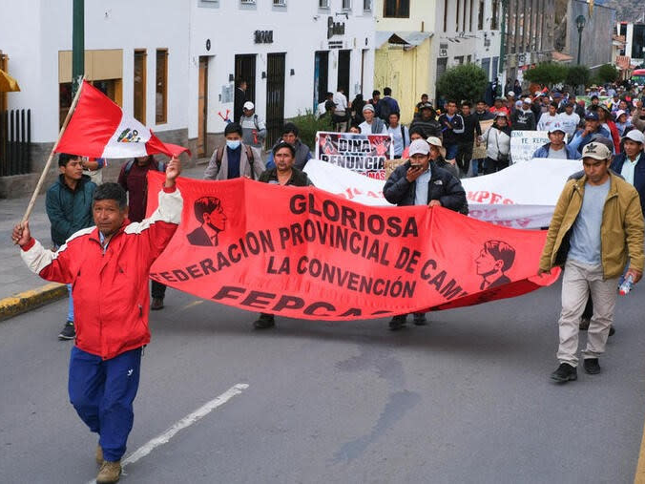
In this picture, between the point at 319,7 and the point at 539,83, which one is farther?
the point at 539,83

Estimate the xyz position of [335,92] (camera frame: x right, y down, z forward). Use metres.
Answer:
(0.41, -4.81, 37.97)

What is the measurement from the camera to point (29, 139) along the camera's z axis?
20.0m

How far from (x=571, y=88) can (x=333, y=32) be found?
30090mm

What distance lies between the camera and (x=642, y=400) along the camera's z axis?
8448 mm

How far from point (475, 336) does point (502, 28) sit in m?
35.8

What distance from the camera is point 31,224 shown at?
16.6 m

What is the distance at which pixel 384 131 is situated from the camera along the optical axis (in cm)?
1910

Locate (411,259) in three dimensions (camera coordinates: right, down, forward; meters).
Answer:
(0.76, 0.15, 10.04)

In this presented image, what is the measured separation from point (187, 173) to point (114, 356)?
18.4 meters

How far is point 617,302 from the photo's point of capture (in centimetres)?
1210

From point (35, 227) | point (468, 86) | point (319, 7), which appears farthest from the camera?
point (468, 86)

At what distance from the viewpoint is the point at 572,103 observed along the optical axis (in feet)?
85.7

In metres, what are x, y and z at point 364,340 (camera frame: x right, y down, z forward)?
(0.36, 0.84, 10.09)

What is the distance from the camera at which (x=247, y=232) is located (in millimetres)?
10457

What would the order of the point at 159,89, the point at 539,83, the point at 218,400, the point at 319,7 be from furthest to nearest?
1. the point at 539,83
2. the point at 319,7
3. the point at 159,89
4. the point at 218,400

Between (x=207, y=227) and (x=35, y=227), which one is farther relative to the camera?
(x=35, y=227)

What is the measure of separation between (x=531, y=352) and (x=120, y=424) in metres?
4.39

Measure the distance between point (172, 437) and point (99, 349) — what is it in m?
1.17

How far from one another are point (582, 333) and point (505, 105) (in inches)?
737

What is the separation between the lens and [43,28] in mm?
20121

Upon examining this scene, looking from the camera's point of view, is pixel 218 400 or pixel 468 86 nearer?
pixel 218 400

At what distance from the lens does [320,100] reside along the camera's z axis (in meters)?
36.6
